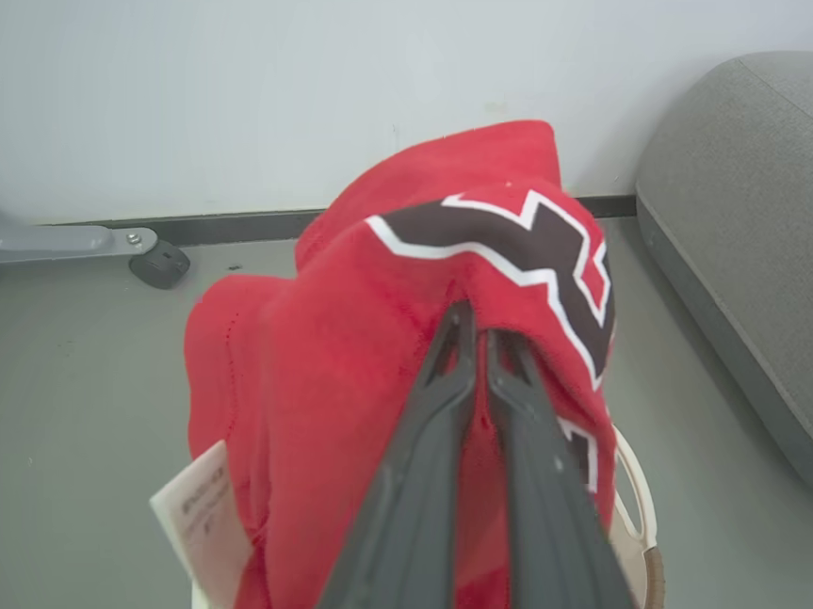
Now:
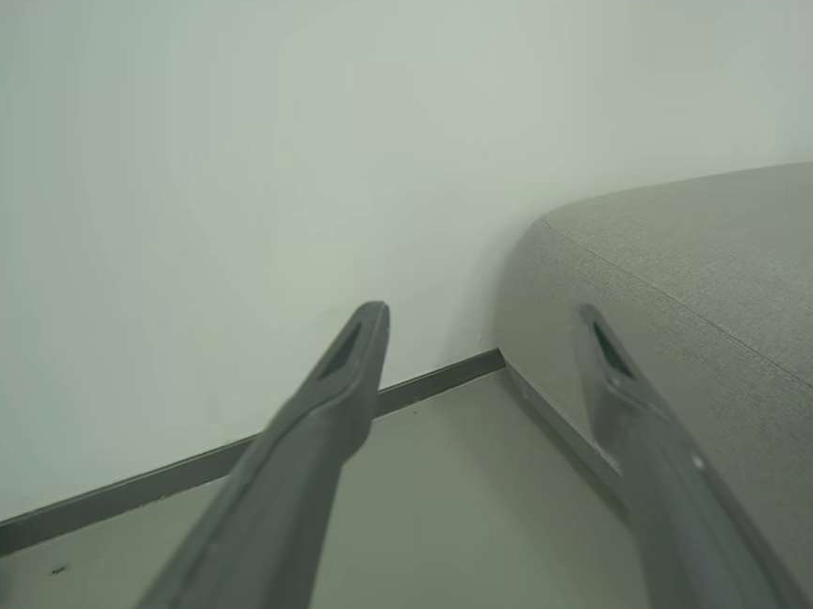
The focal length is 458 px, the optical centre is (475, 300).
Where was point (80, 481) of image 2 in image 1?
[259, 201]
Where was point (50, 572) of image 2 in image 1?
[225, 268]
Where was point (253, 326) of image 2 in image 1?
[431, 97]
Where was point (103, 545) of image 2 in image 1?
[267, 260]
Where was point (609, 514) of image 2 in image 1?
[700, 370]
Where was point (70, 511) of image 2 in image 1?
[246, 225]
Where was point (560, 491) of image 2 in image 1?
[658, 338]
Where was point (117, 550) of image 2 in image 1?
[278, 267]
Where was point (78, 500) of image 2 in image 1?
[254, 217]
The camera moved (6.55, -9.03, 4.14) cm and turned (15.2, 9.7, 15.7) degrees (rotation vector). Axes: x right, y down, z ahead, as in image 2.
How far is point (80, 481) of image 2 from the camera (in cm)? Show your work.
Match in image 1: (259, 201)
Lens distortion: too large to triangulate
Depth by eye ≈ 49.3 cm
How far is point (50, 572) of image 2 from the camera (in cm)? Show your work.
Match in image 1: (225, 268)
Lens distortion: too large to triangulate
Depth by eye ≈ 47.0 cm
